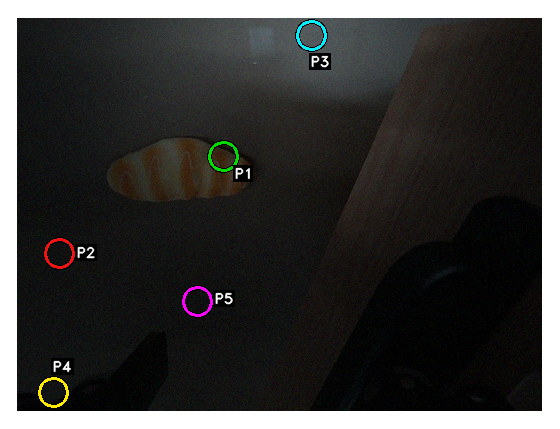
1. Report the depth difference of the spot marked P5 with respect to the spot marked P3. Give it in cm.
11.1
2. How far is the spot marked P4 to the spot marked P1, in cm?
40.1
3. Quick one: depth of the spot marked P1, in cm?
31.3
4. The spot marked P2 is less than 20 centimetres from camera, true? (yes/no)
no
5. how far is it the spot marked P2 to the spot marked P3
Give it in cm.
34.4
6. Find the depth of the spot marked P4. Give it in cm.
42.5
